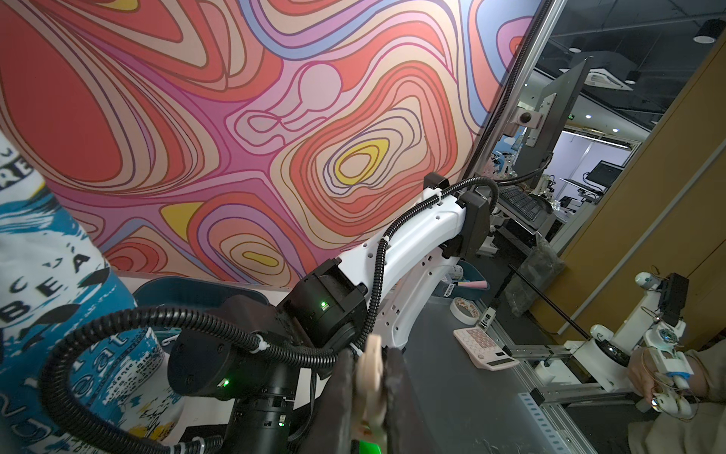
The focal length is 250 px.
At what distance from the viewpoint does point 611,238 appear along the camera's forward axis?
6.089 feet

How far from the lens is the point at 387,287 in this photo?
1.024ft

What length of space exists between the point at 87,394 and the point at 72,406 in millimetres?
16

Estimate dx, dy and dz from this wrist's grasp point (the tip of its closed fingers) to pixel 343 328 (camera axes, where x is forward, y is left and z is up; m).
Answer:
(0.160, 0.022, -0.048)

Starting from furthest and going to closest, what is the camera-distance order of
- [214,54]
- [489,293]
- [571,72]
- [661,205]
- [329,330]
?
1. [661,205]
2. [489,293]
3. [571,72]
4. [214,54]
5. [329,330]

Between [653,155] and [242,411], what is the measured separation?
2.623 meters

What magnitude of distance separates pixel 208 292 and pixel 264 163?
0.291m

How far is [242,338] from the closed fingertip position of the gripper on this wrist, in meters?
0.131

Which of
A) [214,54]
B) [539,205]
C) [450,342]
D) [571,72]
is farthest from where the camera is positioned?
[539,205]

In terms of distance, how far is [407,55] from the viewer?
0.535 meters

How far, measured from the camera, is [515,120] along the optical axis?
2.076ft

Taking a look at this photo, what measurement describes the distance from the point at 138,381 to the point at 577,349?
3.498 feet

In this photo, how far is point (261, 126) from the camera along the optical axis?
0.536m

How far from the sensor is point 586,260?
1.988 m

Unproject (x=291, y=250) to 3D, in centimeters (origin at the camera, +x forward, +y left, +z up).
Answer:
(69.7, 20.2, -6.9)

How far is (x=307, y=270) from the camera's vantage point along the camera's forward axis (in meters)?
0.741

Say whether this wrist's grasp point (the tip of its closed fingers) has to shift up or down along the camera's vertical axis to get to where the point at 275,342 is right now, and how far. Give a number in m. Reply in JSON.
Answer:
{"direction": "down", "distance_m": 0.043}

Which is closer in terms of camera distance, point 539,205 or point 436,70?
point 436,70

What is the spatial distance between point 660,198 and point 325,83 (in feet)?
7.540

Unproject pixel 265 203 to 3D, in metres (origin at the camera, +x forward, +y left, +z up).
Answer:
(0.618, 0.243, 0.045)

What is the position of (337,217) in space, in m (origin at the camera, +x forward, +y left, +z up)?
(0.679, 0.074, 0.016)

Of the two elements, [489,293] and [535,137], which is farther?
[489,293]

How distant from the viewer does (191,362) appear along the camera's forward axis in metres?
0.195

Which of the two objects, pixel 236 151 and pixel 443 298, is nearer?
pixel 236 151

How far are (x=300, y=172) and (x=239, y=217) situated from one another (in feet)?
0.611

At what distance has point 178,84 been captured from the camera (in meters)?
0.477

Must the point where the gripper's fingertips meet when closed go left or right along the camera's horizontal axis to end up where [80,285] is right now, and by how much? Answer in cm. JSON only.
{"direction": "left", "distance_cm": 15.8}
